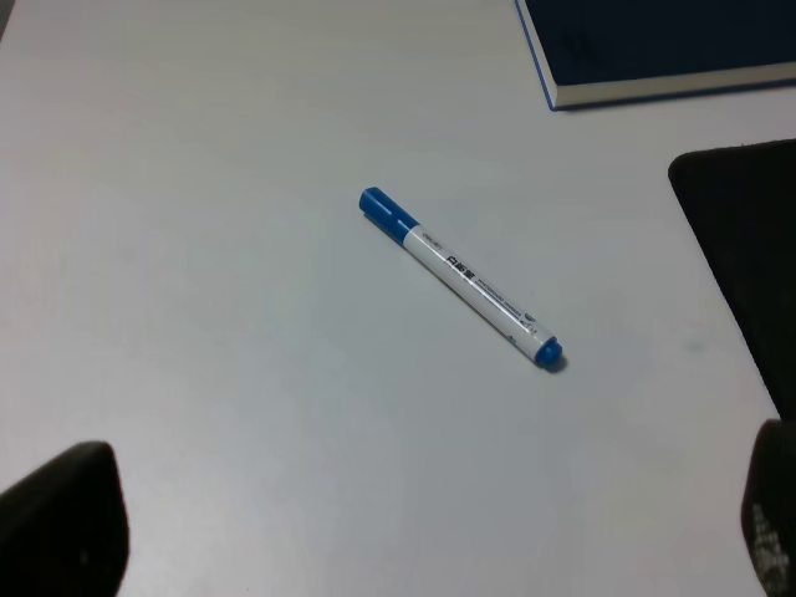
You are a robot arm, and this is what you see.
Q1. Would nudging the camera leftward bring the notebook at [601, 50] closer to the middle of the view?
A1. no

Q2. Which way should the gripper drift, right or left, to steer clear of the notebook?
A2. left

